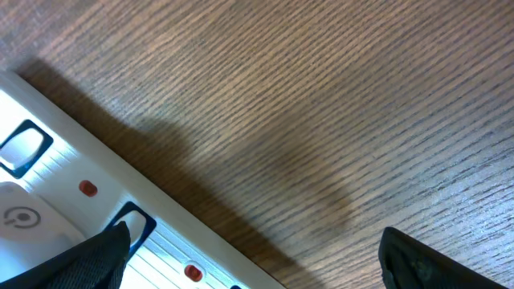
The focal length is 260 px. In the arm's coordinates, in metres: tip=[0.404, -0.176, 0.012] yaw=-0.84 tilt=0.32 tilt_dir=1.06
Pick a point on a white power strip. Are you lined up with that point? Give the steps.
White power strip: pixel (182, 244)
Going straight down, the gripper lands at: (259, 215)
Offset right in the picture ≈ -0.029 m
Offset up in the picture ≈ -0.007 m
Picture right, in the arm's axes = (cos(yaw), sin(yaw)) = (cos(-0.84), sin(-0.84)) = (0.667, -0.745)
Picture up, in the arm's axes = (-sin(yaw), cos(yaw)) = (0.745, 0.667)
Move = offset right · picture right + offset up · picture up = -0.029 · (0.667, -0.745) + (-0.007) · (0.745, 0.667) = (-0.025, 0.017) m
New position = tip + move = (0.404, -0.176) + (-0.025, 0.017) = (0.379, -0.159) m
Length of the move = √((-0.025)² + 0.017²) = 0.030 m
Lined up (within 0.02 m)? 0.030 ≥ 0.02, so no
